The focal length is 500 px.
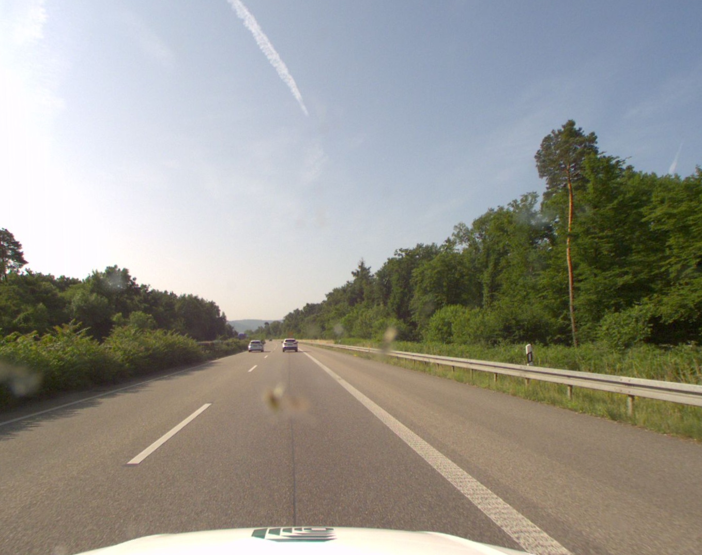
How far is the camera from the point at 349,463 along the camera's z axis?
19.2 ft

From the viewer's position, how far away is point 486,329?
4260cm

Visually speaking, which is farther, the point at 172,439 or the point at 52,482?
the point at 172,439

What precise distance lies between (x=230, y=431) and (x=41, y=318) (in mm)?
66885

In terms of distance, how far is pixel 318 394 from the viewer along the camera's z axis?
13387 millimetres

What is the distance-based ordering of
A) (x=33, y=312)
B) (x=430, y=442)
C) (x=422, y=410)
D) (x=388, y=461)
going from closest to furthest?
(x=388, y=461), (x=430, y=442), (x=422, y=410), (x=33, y=312)

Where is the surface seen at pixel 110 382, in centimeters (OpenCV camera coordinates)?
(-863, 368, 1671)

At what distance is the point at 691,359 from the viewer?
43.4 ft

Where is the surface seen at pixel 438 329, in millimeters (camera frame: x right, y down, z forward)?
(7627, 4840, 46938)

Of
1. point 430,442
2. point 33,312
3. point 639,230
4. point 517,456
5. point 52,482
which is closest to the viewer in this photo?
point 52,482

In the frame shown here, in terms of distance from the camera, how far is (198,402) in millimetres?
11706

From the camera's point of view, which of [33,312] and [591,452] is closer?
[591,452]

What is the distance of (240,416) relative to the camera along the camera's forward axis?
31.1 feet

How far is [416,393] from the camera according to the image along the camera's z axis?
1361 cm

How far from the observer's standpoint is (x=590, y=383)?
35.0ft

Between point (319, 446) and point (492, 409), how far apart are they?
16.5 ft

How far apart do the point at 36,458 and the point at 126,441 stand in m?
1.31

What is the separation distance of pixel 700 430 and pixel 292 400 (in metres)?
7.97

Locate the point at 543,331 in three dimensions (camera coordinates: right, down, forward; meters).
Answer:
(15.07, 4.51, 42.29)

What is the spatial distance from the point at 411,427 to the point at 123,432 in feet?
16.0

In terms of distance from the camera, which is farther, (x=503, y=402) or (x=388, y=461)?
(x=503, y=402)

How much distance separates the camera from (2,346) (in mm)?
10486

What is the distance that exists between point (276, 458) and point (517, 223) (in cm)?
5319
